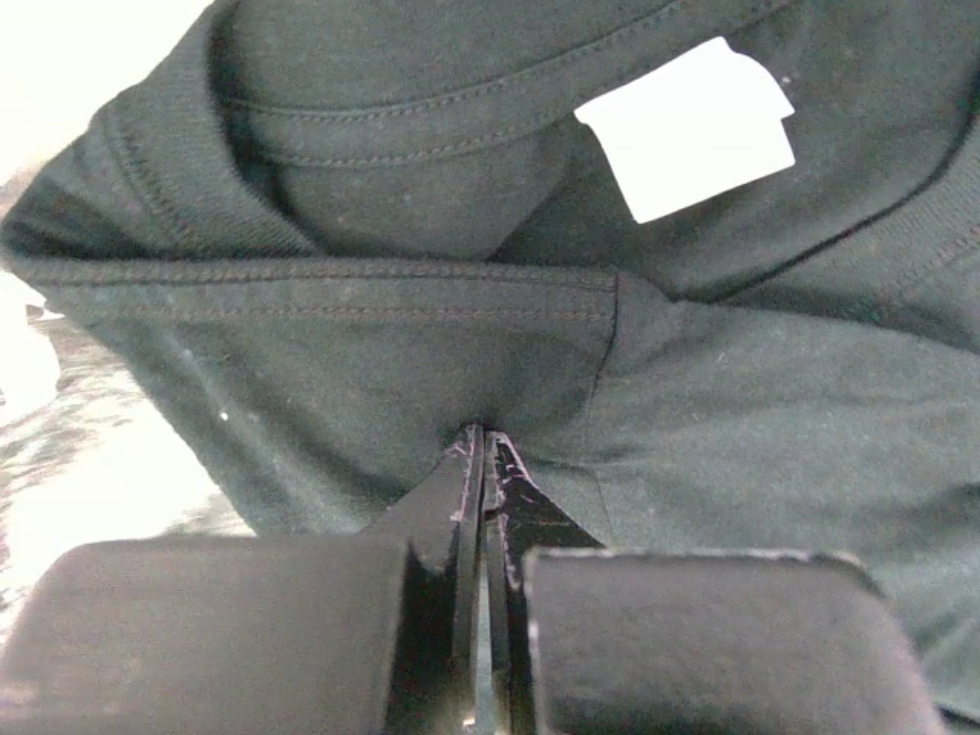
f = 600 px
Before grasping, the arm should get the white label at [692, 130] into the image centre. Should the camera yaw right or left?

right

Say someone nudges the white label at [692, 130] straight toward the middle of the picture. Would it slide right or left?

left

